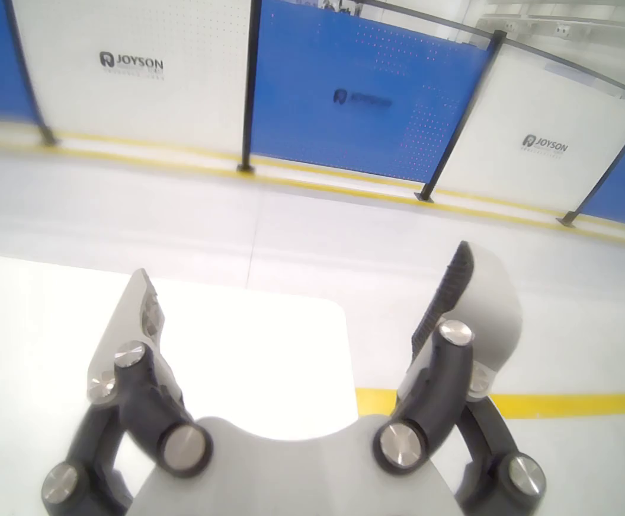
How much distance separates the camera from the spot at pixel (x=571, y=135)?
207.1 cm.
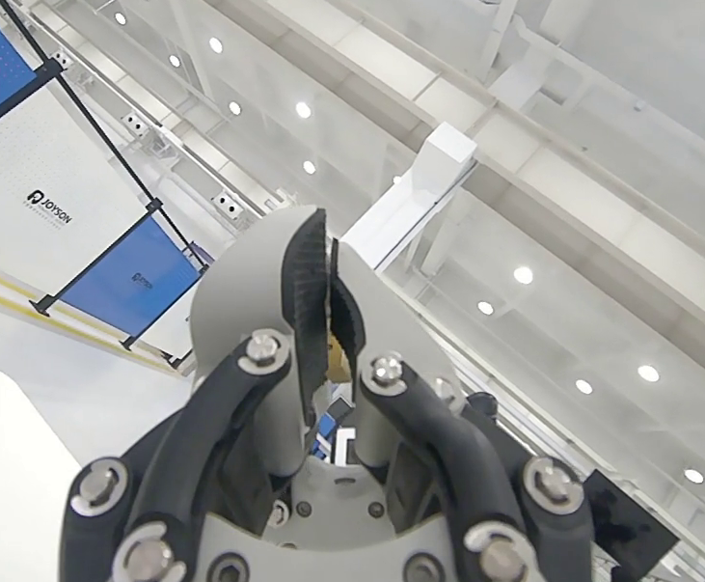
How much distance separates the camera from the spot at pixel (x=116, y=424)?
273.0 cm.
